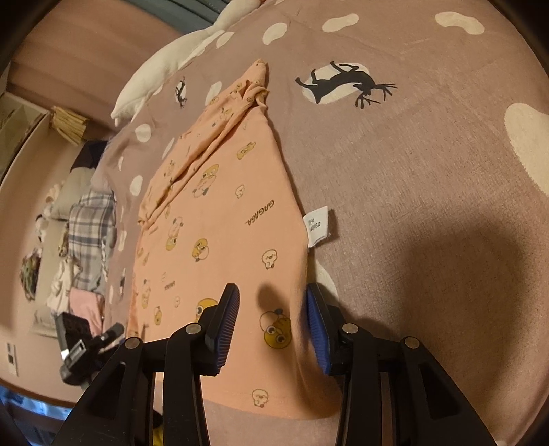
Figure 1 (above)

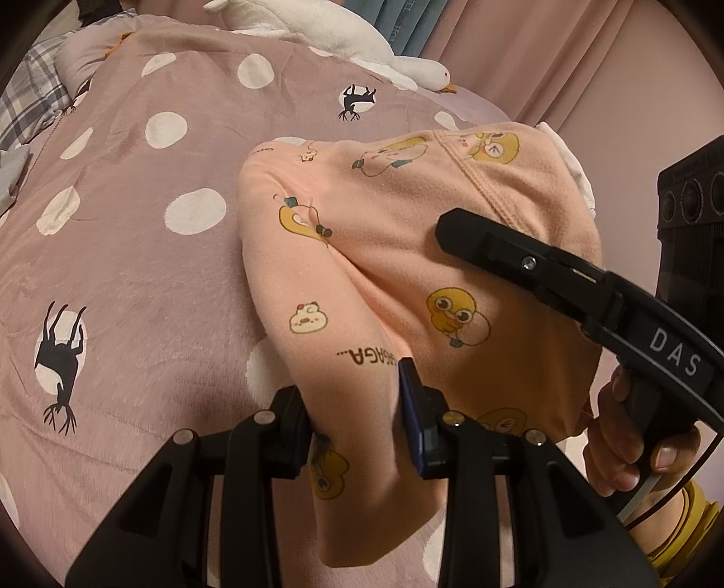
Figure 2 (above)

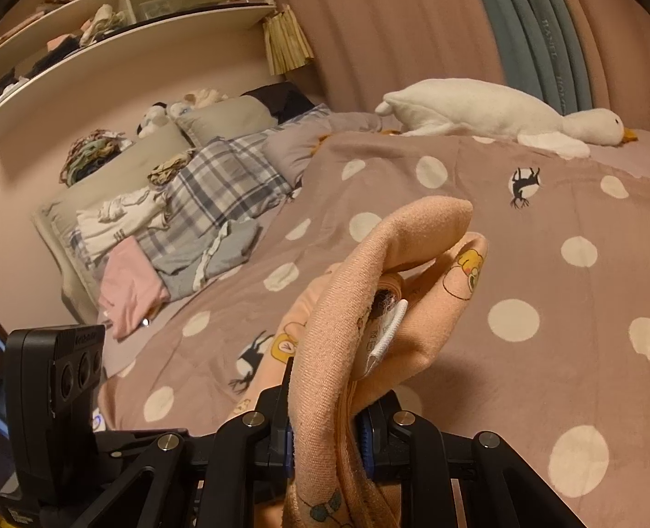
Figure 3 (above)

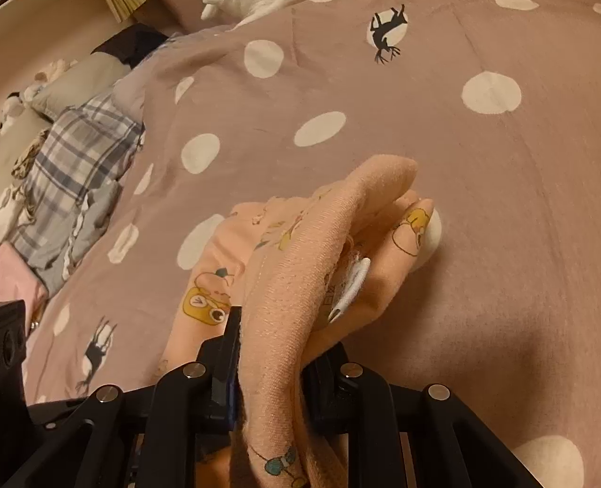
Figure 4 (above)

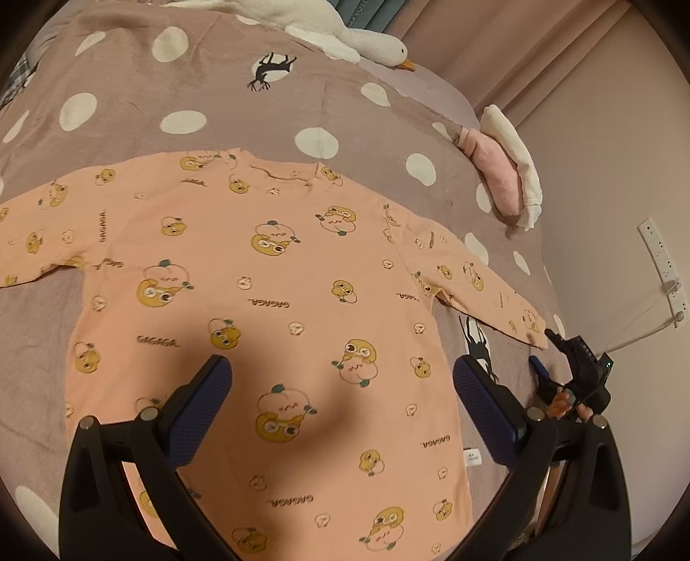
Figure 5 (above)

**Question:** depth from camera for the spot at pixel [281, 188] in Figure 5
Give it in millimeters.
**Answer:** 274 mm

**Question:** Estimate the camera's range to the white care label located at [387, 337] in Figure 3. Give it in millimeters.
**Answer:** 75 mm

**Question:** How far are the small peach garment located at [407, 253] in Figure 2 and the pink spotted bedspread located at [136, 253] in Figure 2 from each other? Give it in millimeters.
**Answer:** 227 mm

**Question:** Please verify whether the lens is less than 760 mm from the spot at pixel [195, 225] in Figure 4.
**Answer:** Yes

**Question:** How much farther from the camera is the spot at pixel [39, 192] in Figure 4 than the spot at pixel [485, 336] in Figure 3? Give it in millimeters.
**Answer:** 274 mm

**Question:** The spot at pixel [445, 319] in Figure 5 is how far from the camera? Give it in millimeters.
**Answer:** 297 mm

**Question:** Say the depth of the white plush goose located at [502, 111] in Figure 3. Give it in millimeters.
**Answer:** 501 mm

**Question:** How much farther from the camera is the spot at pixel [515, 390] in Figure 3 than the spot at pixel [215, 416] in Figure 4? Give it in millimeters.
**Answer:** 138 mm

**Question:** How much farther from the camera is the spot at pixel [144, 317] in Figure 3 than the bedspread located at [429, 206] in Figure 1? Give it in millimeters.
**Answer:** 481 mm

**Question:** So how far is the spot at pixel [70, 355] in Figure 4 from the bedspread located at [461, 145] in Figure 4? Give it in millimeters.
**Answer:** 507 mm

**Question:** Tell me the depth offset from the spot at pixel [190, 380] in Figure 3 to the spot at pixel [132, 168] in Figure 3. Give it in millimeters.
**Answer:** 493 mm

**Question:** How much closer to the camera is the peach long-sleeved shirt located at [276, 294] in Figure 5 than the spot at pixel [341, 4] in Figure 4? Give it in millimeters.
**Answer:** 117 mm

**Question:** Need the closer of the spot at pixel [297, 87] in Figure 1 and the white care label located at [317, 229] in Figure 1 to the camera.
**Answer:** The white care label located at [317, 229] in Figure 1

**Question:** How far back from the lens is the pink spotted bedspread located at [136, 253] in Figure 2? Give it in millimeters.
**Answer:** 180 mm

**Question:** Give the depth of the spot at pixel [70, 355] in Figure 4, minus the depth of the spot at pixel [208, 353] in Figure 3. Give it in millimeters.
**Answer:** -120 mm

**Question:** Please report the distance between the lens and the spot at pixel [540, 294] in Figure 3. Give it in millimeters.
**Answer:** 282 mm

